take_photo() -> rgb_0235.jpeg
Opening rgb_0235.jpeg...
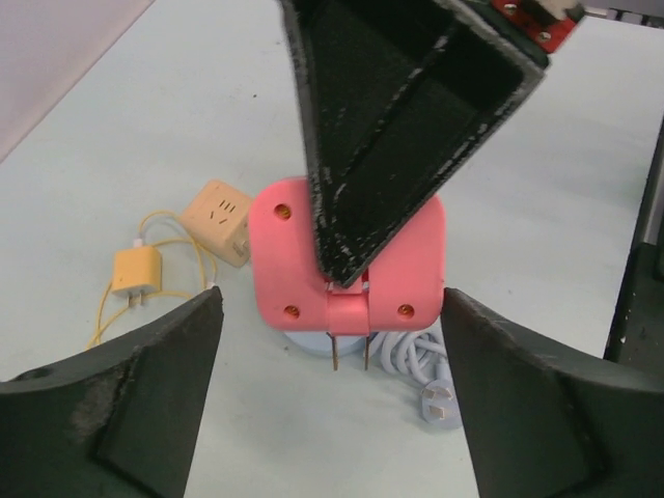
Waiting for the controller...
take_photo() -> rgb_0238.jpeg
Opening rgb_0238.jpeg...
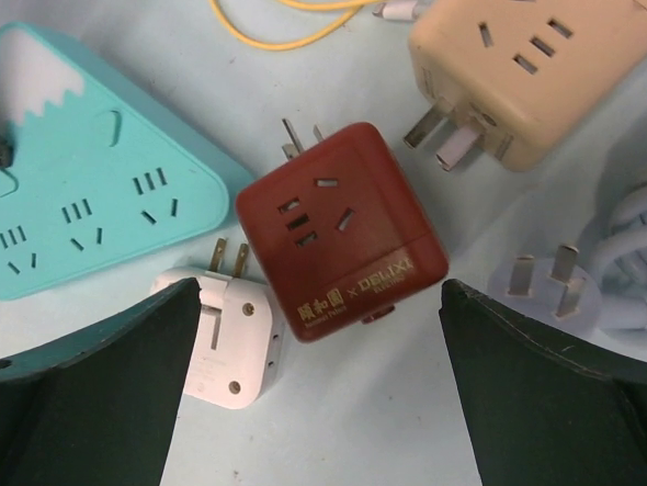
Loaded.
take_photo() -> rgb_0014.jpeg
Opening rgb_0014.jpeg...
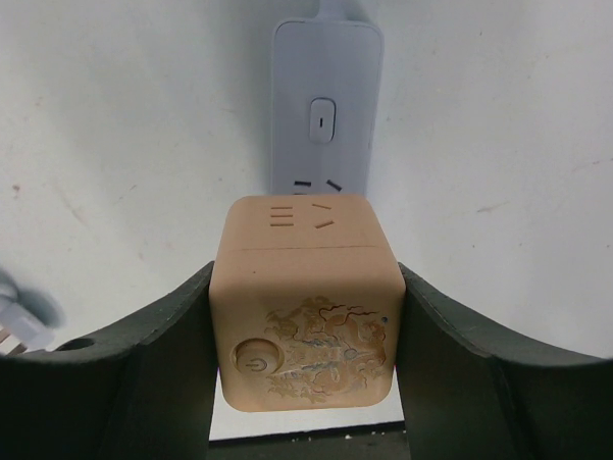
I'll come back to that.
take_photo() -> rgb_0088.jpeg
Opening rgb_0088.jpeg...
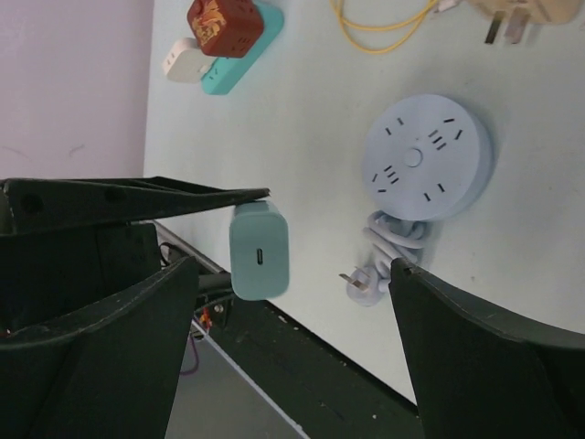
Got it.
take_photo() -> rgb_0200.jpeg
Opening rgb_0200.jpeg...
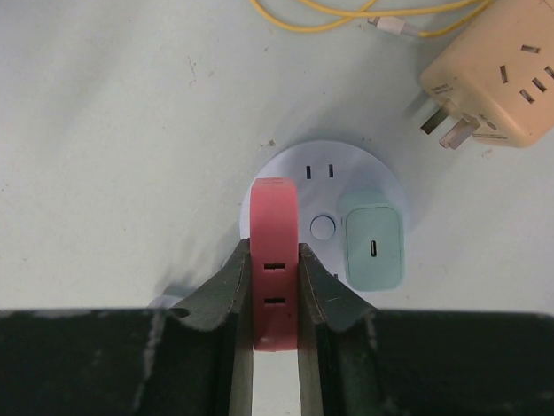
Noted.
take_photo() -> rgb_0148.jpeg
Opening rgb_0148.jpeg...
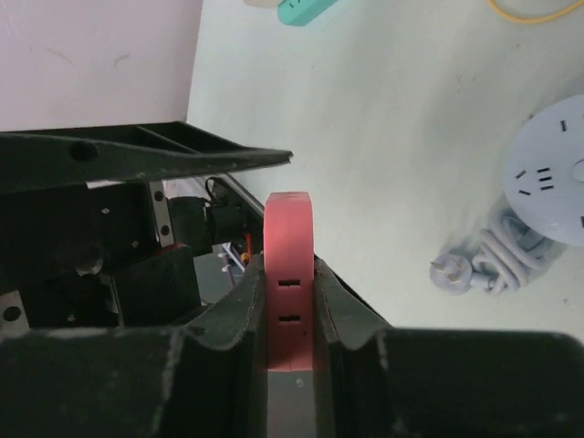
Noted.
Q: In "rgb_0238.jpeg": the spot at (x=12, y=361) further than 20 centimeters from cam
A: no
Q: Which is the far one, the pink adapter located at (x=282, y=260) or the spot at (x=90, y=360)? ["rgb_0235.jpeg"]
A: Seen from the camera, of the pink adapter located at (x=282, y=260) and the spot at (x=90, y=360) the further one is the pink adapter located at (x=282, y=260).
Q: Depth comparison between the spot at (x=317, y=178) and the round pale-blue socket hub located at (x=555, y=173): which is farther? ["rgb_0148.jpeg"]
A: Comparing the round pale-blue socket hub located at (x=555, y=173) and the spot at (x=317, y=178), the more distant object is the spot at (x=317, y=178).
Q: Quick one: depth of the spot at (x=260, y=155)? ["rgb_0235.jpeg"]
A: From where the picture was taken, the spot at (x=260, y=155) is about 46.7 centimeters away.
